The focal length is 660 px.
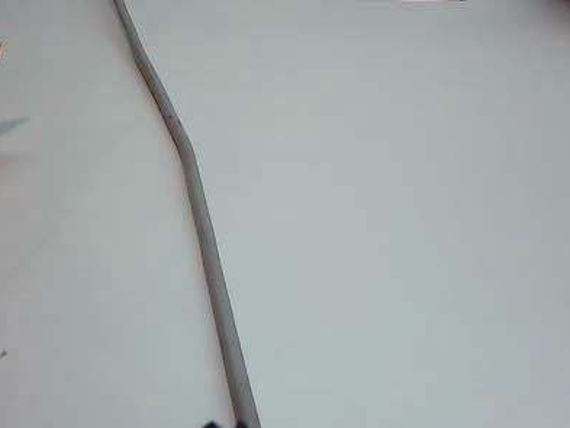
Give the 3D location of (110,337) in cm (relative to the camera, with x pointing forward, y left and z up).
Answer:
(25.2, 6.6, -4.7)

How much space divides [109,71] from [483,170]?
0.234m

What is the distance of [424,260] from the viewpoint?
27.5 centimetres

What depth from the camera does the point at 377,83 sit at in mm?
384

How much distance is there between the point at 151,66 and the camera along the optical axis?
402 mm

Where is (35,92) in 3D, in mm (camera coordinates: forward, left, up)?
(392, 149, 73)

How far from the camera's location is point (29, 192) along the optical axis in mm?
319

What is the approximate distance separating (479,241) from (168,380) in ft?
0.460

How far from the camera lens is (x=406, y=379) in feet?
0.763

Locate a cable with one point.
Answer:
(190, 187)

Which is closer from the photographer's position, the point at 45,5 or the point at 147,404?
the point at 147,404

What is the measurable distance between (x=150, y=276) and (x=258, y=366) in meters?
0.065

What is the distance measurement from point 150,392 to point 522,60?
297 millimetres

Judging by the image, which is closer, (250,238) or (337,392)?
(337,392)

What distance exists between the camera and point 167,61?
1.358ft

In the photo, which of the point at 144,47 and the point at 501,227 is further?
the point at 144,47

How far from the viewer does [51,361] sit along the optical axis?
0.803 ft

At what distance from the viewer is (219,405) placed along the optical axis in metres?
0.229
